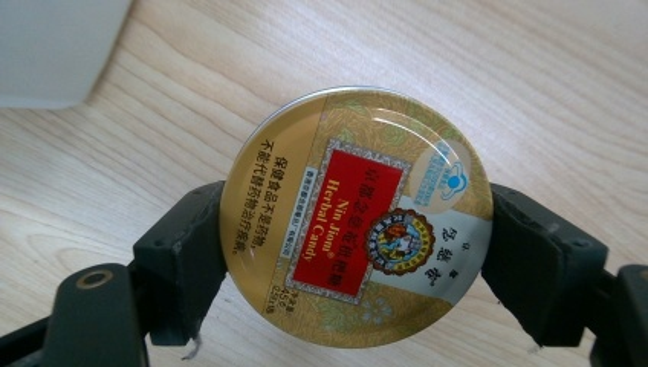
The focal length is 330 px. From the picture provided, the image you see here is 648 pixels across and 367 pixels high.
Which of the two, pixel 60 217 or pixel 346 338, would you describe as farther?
pixel 60 217

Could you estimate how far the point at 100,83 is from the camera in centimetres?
14.3

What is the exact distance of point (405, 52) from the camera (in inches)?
5.58

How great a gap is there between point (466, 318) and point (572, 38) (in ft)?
0.441

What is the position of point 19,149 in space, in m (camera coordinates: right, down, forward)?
(-0.136, -0.015, 0.148)

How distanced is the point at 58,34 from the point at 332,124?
0.335 feet

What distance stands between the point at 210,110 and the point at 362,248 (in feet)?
0.322

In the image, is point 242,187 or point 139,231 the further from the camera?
point 139,231

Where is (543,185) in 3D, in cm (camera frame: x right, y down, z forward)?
(10.1, 0.1, 15.1)

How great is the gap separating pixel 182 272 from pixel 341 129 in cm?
4.6

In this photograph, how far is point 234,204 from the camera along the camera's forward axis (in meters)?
0.083

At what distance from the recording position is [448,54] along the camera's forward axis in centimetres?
14.2

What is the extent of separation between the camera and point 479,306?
0.525 feet

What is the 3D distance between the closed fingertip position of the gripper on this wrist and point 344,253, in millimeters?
30

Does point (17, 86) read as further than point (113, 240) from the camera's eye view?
No

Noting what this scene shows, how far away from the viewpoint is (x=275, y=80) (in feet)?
0.471

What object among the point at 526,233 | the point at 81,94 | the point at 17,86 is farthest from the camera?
the point at 81,94

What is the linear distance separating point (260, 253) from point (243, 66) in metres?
0.091

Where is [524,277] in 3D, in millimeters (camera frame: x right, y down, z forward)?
(47, 22, 77)

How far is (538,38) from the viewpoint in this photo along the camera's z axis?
14.1 centimetres

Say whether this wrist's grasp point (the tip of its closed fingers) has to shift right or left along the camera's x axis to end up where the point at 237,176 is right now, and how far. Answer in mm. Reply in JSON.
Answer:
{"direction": "left", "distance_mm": 30}

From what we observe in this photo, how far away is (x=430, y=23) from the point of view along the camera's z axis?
14.0 cm

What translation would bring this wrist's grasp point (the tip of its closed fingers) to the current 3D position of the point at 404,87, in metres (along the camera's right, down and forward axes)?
(0.026, -0.048, 0.032)

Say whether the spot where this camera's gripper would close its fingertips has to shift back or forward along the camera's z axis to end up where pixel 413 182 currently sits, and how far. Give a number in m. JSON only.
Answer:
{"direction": "back", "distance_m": 0.032}

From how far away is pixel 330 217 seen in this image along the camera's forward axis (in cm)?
8.3

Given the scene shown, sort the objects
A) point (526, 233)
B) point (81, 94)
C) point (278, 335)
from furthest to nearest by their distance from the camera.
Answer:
point (278, 335) → point (81, 94) → point (526, 233)

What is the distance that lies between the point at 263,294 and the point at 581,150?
152 mm
